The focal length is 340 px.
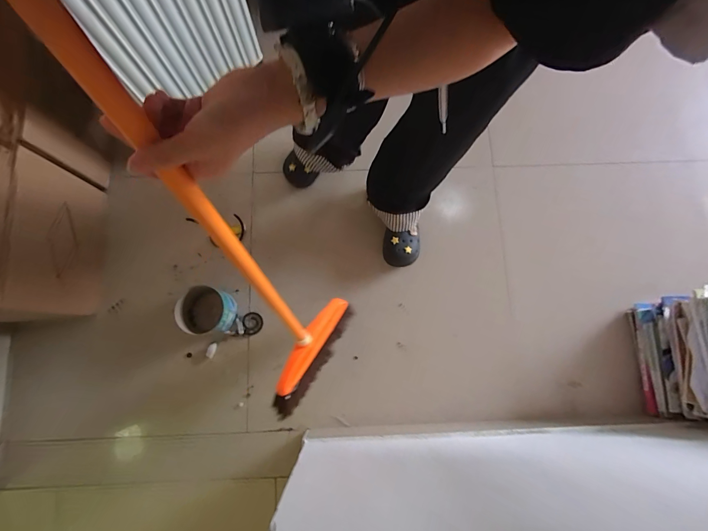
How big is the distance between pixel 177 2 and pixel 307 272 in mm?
723

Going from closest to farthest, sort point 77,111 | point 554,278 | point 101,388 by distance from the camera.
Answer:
point 77,111 < point 101,388 < point 554,278

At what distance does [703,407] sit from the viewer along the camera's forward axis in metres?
0.842

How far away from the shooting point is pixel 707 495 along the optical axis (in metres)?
0.646

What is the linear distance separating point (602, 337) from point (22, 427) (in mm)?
1619

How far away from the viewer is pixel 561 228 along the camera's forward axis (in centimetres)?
111.6

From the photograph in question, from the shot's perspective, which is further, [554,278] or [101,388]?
[554,278]

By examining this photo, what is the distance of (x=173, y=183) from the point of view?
29.5 cm

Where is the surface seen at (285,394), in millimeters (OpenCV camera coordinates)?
(-144, 272, 715)

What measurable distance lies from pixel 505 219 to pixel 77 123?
4.103 feet

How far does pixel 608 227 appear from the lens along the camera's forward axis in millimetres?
1103

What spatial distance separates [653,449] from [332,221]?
0.977 metres

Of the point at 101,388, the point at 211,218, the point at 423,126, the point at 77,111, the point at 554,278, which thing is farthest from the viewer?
the point at 554,278

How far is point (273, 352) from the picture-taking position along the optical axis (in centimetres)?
93.7

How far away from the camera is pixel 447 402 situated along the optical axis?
38.44 inches

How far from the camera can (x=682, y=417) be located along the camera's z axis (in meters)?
0.889

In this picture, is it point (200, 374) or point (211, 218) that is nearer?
point (211, 218)

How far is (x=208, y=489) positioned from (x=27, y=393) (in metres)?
0.542

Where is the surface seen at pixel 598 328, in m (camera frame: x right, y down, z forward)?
(0.738, 0.189, 1.022)

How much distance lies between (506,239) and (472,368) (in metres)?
0.433

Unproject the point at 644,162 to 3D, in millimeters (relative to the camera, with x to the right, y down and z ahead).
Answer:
(966, -341, 1126)

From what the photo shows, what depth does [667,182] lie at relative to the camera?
3.650 ft

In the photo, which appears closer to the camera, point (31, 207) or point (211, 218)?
point (211, 218)
